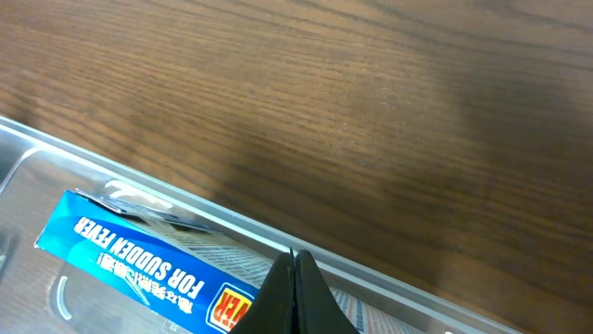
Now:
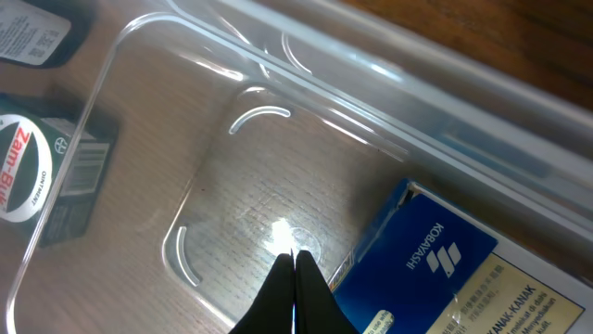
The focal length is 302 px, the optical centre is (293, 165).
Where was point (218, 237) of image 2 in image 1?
[78, 304]
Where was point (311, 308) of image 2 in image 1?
on the gripper
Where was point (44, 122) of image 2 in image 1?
out of view
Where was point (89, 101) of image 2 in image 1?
out of view
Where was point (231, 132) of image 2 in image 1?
hidden
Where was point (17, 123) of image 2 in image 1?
out of view
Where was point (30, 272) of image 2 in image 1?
out of view
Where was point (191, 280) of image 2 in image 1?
out of view
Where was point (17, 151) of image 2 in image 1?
out of view
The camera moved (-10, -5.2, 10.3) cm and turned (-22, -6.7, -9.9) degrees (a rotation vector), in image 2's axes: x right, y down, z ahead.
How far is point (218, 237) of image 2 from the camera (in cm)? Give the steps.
In image 1: (78, 304)
Lens distortion: small
Without the rotation = (78, 304) rotated by (22, 6.7, 9.9) degrees = (131, 145)
Parallax in y = 145 − 237 = -92 px
Pixels from centre = 145 − 165 = -20 px
Depth = (focal length × move down − pixels from centre × move ahead) / parallax = (302 × (-5.2) − (-20) × 10.3) / (-92) = (-1570.4 − (-206)) / (-92) = -1364.4 / (-92) = 14.8 cm
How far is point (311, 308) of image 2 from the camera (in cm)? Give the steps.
In image 1: it moves with the camera, so can't triangulate
Depth by eye ≈ 6.0 cm
